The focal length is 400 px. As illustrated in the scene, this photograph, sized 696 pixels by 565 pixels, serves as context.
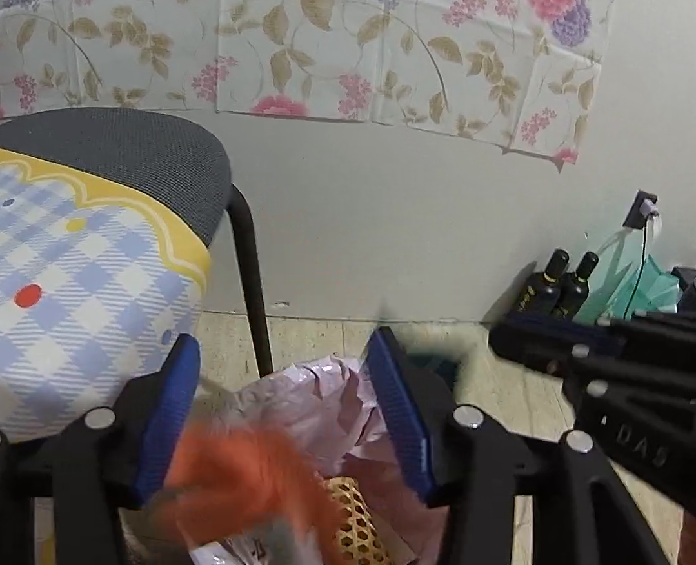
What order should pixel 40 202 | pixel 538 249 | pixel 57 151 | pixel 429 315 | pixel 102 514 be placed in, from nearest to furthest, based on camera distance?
pixel 102 514 → pixel 40 202 → pixel 57 151 → pixel 538 249 → pixel 429 315

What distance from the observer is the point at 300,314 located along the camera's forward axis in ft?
2.555

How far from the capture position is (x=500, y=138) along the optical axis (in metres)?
0.563

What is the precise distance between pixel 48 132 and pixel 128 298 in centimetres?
23.5

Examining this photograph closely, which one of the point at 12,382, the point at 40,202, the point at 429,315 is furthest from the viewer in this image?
the point at 429,315

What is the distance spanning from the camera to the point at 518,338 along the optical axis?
0.159 m

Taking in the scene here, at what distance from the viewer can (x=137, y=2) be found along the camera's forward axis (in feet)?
1.181

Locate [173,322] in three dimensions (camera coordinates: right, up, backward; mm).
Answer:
(-92, -23, -198)

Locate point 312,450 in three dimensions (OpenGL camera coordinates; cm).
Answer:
(-3.7, -20.4, -45.1)

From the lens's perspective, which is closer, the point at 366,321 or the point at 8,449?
the point at 8,449

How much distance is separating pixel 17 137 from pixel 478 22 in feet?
1.884

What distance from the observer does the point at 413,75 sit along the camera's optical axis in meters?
0.486

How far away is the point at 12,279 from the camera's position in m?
0.143

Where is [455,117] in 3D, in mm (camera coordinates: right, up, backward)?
(164, 236, -533)

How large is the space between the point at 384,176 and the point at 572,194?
0.376 metres

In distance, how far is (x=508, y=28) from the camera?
44.4 centimetres

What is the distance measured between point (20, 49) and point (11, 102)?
0.094 meters

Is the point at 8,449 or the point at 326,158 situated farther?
the point at 326,158

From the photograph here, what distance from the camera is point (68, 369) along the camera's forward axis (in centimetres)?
13.6

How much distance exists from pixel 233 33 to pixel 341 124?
0.641ft

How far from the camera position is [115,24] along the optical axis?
373mm

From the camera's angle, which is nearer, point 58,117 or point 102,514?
point 102,514

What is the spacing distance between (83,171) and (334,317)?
1.998 ft
